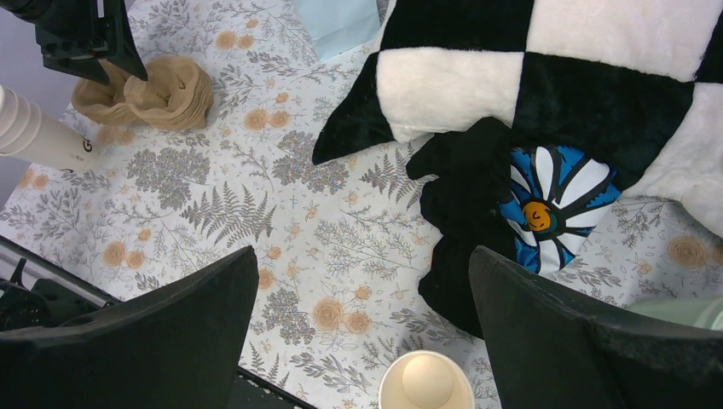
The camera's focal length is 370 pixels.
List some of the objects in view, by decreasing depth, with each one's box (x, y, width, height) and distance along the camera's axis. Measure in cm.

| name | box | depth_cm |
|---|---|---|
| brown paper coffee filter | [124, 57, 88, 73] | 58.0 |
| light blue napkin | [294, 0, 86, 61] | 54.4 |
| stack of white cups | [0, 85, 98, 88] | 50.8 |
| black cloth | [407, 118, 109, 219] | 40.7 |
| blue flower print cloth | [500, 147, 120, 127] | 39.3 |
| pale green cup | [628, 296, 95, 35] | 29.5 |

